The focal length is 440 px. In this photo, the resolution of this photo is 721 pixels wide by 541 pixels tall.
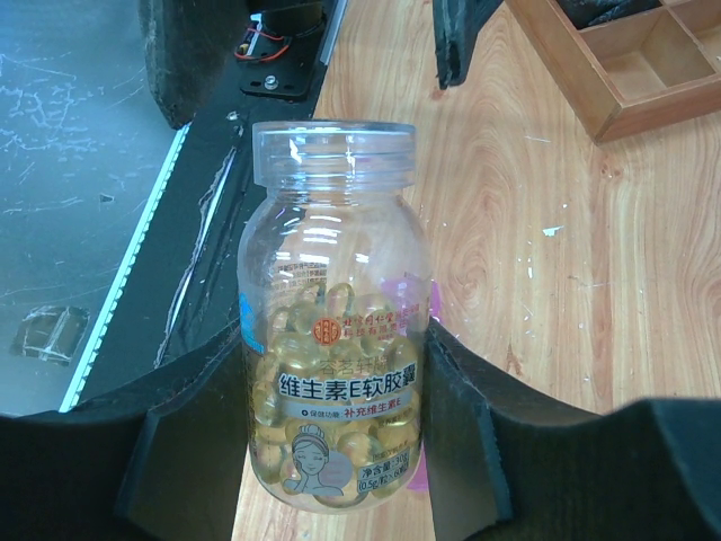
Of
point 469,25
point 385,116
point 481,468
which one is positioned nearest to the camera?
point 481,468

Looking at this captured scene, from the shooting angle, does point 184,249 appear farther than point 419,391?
Yes

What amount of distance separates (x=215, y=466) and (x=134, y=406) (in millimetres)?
33

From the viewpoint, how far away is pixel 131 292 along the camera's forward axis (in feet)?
1.197

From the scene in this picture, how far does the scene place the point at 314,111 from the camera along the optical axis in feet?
1.408

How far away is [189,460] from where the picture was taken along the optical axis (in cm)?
8.4

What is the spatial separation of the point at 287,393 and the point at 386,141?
0.059m

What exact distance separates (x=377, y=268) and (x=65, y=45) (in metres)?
0.575

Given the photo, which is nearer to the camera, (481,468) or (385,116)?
(481,468)

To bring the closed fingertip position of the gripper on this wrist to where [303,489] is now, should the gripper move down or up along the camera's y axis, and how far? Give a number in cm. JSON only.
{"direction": "down", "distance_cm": 3.3}

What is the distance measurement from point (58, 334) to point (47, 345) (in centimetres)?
1.1

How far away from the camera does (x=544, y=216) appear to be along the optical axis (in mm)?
366

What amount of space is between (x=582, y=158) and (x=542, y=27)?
13.9 centimetres

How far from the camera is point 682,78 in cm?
38.5

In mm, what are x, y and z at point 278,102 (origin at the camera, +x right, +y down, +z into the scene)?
(-78, -164, 433)

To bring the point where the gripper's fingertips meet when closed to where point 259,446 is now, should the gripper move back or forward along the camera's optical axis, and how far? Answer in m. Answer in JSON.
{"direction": "back", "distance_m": 0.040}

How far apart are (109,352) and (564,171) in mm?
410

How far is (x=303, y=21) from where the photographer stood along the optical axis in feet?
1.446

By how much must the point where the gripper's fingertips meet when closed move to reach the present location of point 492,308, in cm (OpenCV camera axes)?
(11.2, 1.2, 19.1)

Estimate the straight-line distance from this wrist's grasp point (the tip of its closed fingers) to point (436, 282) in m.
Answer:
0.214

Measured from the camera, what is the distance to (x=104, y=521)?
61 mm

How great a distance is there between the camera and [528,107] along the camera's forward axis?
16.18 inches

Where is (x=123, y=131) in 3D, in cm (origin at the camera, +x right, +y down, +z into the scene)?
(-23.3, -13.6, 43.2)

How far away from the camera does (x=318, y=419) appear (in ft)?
0.322

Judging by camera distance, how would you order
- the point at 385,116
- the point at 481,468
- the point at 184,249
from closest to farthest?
the point at 481,468 → the point at 184,249 → the point at 385,116

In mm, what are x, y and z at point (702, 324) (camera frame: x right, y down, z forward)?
(257, 42, 323)

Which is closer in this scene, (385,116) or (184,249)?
(184,249)
